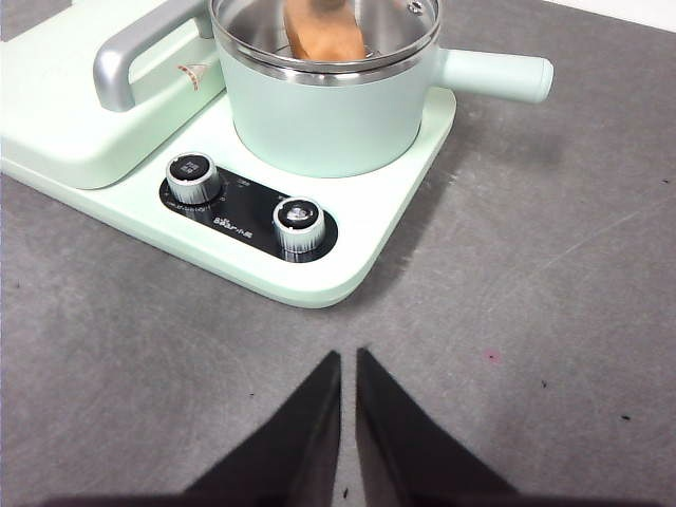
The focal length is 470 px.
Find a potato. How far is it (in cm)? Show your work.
Location: (325, 36)
Opposite edges: (286, 31), (361, 31)
Apparent size = 361 - 286 = 75 px
Actual size ≈ 5.4 cm
Depth = focal length * actual size / apparent size = 470 * 5.4 / 75 = 33.8 cm
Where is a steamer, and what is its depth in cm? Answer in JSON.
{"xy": [329, 111], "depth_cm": 30.6}
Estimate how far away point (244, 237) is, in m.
0.318
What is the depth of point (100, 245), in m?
0.379
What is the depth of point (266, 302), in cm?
35.3
